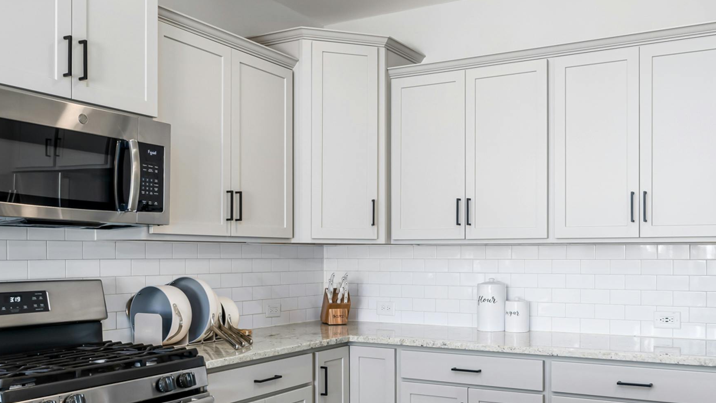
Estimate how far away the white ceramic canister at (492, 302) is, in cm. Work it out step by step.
Edge pixels: (492, 280), (492, 332)
True size ≈ 26.8 cm
Size in pixels = 332 − 280 = 52 px
Focal length ≈ 740 px
Distance = focal length × true size ÷ size in pixels = 740 × 26.8 ÷ 52 = 381.4 cm
